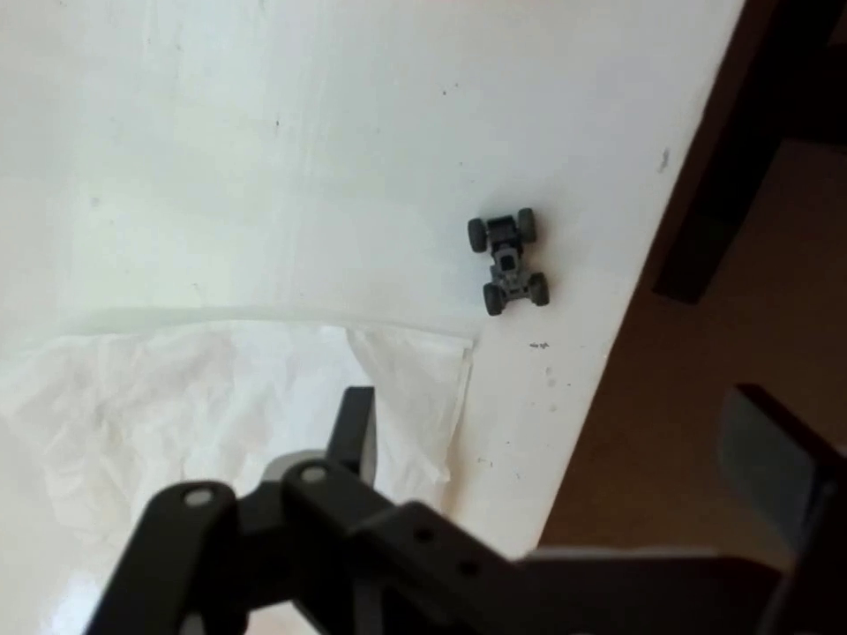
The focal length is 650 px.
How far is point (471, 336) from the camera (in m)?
0.262
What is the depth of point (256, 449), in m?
0.285
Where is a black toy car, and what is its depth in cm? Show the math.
Position in the image: (499, 235)
Edges: (499, 217), (515, 298)
Size in pixels = √((515 − 499)² + (298 − 217)²) = 83 px
True size ≈ 3.2 cm
Distance = focal length × true size ÷ size in pixels = 650 × 3.2 ÷ 83 = 25.1 cm
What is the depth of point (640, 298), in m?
1.004
